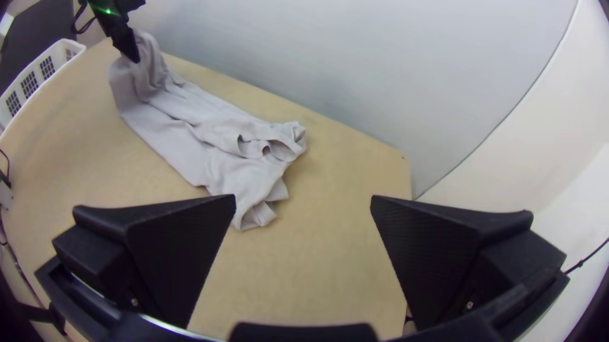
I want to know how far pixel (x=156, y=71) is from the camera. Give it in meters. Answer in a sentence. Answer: In this image, the depth of pixel (x=156, y=71) is roughly 0.410 m.
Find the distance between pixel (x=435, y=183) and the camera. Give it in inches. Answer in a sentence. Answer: Pixel (x=435, y=183) has a depth from the camera of 32.2 in.
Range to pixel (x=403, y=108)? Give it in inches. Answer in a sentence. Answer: The depth of pixel (x=403, y=108) is 25.1 in.
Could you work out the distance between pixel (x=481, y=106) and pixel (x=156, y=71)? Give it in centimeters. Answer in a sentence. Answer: Taking depth into account, pixel (x=481, y=106) and pixel (x=156, y=71) are 94.3 cm apart.
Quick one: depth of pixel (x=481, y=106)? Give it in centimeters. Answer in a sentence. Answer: Pixel (x=481, y=106) has a depth from the camera of 53.2 cm.
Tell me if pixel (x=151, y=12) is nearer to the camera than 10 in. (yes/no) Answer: No.
